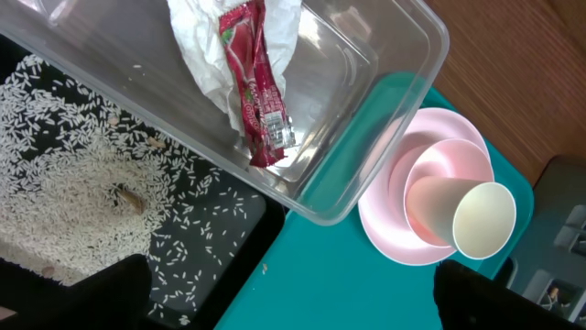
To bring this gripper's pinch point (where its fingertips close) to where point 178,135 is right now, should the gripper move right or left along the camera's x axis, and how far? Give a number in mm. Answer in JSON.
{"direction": "left", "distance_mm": 76}

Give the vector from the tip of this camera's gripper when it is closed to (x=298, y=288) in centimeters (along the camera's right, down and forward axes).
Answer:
(0.5, 10.5, 24.1)

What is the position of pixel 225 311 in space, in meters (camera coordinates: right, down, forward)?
(-0.074, 0.155, 0.316)

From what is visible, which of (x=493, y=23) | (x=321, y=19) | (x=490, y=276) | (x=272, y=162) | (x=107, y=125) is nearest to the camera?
(x=272, y=162)

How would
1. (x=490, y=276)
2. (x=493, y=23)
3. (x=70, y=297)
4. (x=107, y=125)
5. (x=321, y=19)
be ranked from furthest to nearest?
(x=490, y=276) > (x=493, y=23) > (x=321, y=19) > (x=107, y=125) > (x=70, y=297)

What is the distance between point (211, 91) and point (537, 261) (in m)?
0.443

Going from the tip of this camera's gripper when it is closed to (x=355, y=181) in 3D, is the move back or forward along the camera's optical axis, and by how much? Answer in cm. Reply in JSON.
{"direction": "forward", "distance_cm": 13.6}

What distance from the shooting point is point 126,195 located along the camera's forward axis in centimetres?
27.3

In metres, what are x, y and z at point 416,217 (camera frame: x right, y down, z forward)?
(0.132, 0.056, 0.323)

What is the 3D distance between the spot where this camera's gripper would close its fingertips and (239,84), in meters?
0.187

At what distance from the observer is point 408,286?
380mm

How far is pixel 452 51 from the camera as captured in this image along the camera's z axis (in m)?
0.361

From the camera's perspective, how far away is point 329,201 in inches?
10.64

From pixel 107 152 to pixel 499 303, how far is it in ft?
0.967

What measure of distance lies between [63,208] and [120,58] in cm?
14.2

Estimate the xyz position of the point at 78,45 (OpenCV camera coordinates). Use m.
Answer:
(-0.183, -0.102, 0.249)

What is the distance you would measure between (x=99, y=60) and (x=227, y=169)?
15.8 centimetres

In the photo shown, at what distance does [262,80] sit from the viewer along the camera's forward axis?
256 millimetres

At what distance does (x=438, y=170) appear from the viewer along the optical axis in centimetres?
36.5

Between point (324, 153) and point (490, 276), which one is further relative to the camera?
point (490, 276)

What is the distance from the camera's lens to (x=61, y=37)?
0.804 ft

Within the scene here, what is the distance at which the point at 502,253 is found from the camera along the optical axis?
40.5cm

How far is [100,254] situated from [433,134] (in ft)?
1.228

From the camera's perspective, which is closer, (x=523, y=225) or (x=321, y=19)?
(x=321, y=19)

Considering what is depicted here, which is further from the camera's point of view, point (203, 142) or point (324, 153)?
point (324, 153)

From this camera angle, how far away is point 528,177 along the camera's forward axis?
16.63 inches

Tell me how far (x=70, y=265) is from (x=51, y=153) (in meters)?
0.102
